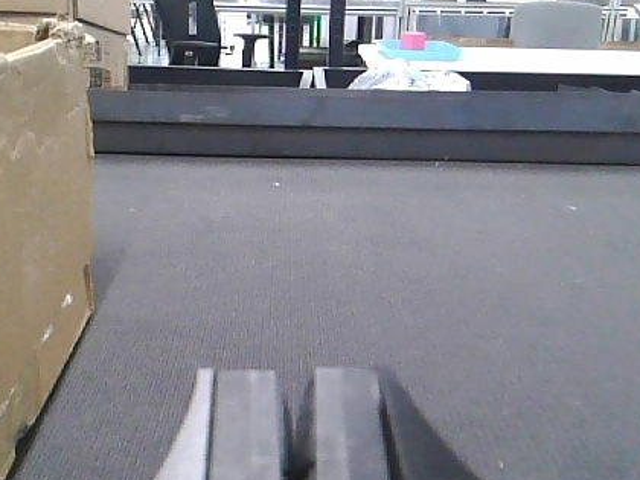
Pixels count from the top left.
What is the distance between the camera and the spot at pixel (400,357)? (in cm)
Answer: The camera is 47.1 cm from the spot at pixel (400,357).
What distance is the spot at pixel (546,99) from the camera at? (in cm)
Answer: Around 91.3 cm.
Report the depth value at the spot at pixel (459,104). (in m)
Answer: Around 0.907 m.
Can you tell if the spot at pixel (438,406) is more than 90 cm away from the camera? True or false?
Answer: false
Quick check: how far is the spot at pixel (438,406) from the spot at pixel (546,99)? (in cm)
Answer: It's about 59.3 cm.
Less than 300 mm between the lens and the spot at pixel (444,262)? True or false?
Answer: false
